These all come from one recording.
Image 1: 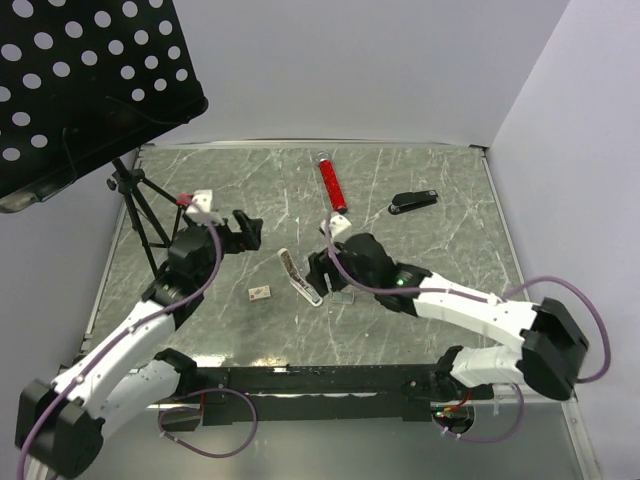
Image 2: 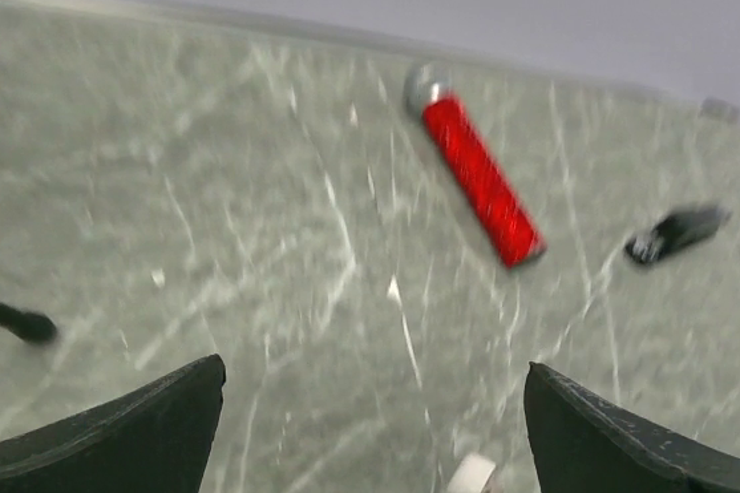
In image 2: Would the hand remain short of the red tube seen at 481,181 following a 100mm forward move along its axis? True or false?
True.
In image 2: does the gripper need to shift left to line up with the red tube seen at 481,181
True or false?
False.
